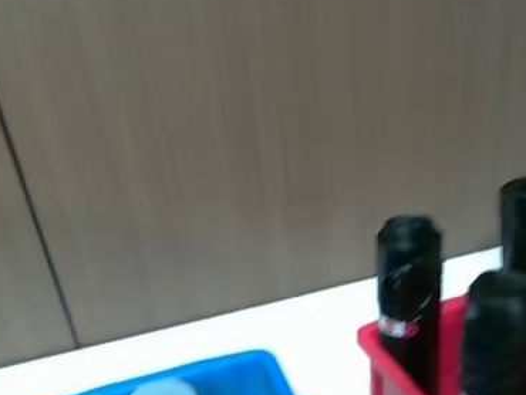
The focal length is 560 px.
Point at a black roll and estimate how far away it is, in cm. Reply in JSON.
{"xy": [408, 237], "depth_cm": 35.2}
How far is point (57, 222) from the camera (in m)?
0.51
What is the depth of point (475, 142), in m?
0.57
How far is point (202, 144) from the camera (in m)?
0.51
